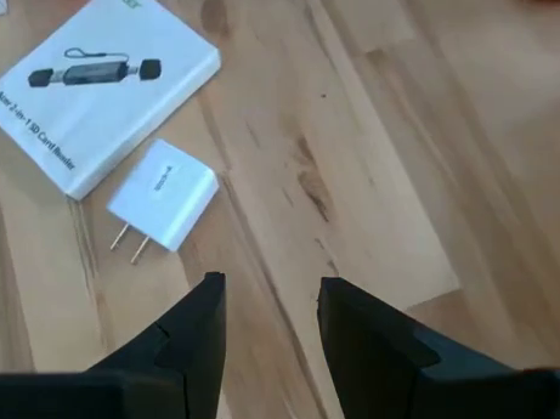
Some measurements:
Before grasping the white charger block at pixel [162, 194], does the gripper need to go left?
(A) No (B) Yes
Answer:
B
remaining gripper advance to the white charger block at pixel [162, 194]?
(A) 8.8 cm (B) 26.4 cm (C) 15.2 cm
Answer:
A
